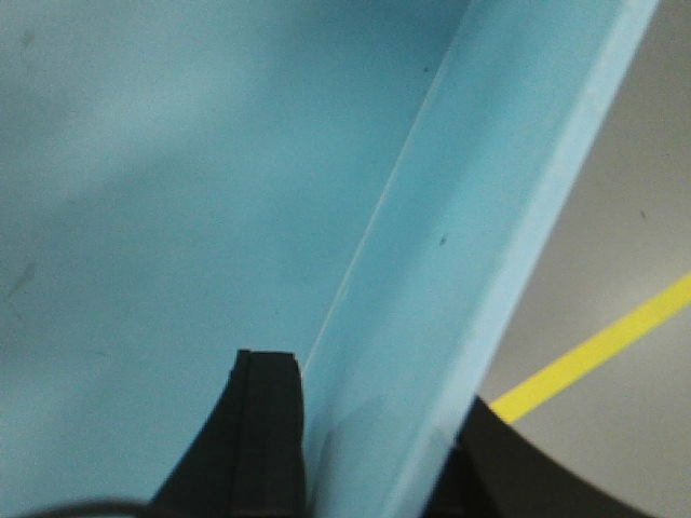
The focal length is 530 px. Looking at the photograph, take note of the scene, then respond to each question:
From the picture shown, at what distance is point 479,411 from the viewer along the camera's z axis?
0.090 m

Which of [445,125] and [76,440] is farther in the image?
[76,440]

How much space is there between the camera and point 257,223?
7.01 inches

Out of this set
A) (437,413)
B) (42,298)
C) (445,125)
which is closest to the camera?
(437,413)

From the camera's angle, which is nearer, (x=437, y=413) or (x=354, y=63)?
(x=437, y=413)

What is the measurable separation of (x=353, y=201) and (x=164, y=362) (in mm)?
82

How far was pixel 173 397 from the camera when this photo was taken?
17.7 centimetres

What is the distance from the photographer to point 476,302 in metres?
0.087

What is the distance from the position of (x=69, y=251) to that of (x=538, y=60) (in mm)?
149

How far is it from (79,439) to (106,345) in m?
0.032

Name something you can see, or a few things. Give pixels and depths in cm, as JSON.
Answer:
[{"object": "light blue box", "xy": [463, 215], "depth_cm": 10.8}]

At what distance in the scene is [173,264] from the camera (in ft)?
0.577

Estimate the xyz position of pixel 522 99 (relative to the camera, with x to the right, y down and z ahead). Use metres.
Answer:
(0.036, -0.029, 0.109)

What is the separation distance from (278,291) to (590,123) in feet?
0.382

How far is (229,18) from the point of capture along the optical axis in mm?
179

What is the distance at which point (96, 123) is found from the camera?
0.575ft

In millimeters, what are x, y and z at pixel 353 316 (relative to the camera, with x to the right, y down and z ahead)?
(3, 24, 165)

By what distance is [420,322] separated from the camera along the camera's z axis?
10.6cm
